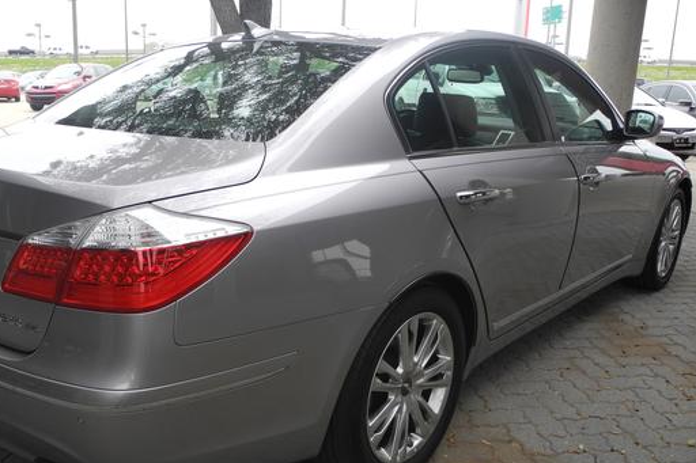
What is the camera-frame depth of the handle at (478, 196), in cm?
222.2
